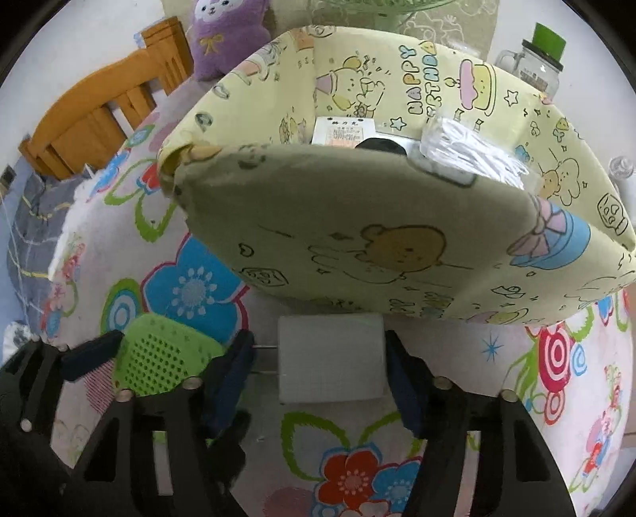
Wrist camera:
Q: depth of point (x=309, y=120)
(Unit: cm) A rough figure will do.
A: 14 cm
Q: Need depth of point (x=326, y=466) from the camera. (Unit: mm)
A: 97 mm
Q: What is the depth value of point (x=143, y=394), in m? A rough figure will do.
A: 0.10 m
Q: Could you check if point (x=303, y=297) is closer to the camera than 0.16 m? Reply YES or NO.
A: YES
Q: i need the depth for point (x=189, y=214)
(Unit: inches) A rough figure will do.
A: 2 in
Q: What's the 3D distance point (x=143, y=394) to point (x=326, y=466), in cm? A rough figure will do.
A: 11 cm
